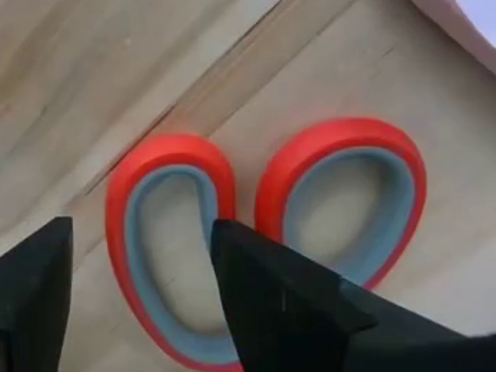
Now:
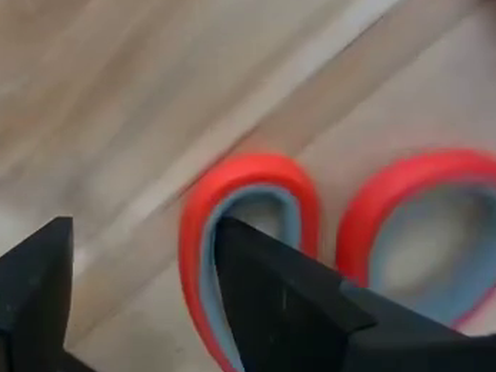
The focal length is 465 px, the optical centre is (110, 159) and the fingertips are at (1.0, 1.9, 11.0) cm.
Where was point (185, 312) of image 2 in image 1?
[117, 292]
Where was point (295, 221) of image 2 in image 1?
[212, 198]
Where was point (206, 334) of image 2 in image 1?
[141, 313]
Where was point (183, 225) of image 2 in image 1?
[107, 206]
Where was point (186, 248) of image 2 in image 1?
[112, 228]
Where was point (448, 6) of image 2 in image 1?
out of view
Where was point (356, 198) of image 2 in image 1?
[265, 169]
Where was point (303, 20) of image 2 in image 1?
[207, 5]
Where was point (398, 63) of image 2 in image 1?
[298, 45]
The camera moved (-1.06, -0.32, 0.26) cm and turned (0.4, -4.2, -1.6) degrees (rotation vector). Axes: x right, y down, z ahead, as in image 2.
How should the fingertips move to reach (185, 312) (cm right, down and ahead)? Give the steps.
Match in image 1: (117, 292)
Lens distortion: small
Corrected for the turn = (117, 292) rotated by (-0.4, 4.2, 1.6) degrees = (147, 297)
Shift in x = 147 - 185 = -38 px
Pixels from centre = 147 - 110 = 37 px
Depth = (focal length * move right - pixels from centre * move ahead) / shift = (465 * (-1.06) - 37 * 0.26) / (-38) = (-492.9 - 9.62) / (-38) = -502.52 / (-38) = 13.2 cm
Right of the camera = (x - centre x) * depth / focal length = (185 - 110) * 13.2 / 465 = 2.1 cm
Down from the camera = (y - centre y) * depth / focal length = (312 - 159) * 13.2 / 465 = 4.3 cm
Offset = (right, down, depth) - fingertips = (2.1, 4.3, 13.2) - (1.0, 1.9, 11.0) = (1.1, 2.4, 2.2) cm
Between the fingers? no
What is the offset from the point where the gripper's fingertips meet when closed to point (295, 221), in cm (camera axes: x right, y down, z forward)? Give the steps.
Match in image 1: (212, 198)
Lens distortion: small
Corrected for the turn = (212, 198) rotated by (-0.4, 4.2, 1.6) degrees = (247, 205)
Shift in x = 247 - 295 = -48 px
Pixels from centre = 247 - 110 = 137 px
Depth = (focal length * move right - pixels from centre * move ahead) / shift = (465 * (-1.06) - 137 * 0.26) / (-48) = (-492.9 - 35.62) / (-48) = -528.52 / (-48) = 11.0 cm
Right of the camera = (x - centre x) * depth / focal length = (295 - 110) * 11.0 / 465 = 4.4 cm
Down from the camera = (y - centre y) * depth / focal length = (221 - 159) * 11.0 / 465 = 1.5 cm
Offset = (right, down, depth) - fingertips = (4.4, 1.5, 11.0) - (1.0, 1.9, 11.0) = (3.4, -0.4, 0.0) cm
Between the fingers? maybe
